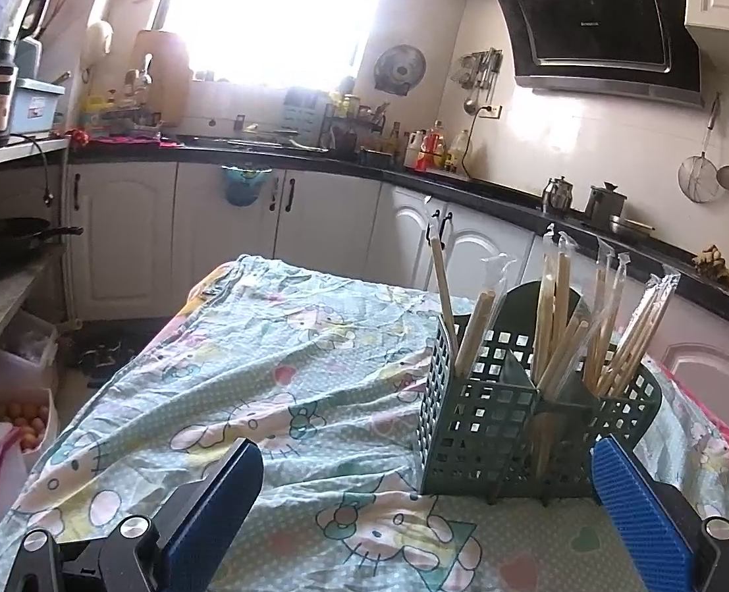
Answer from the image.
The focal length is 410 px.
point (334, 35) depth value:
185.2 cm
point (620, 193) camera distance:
124.5 cm
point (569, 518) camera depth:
25.7 cm
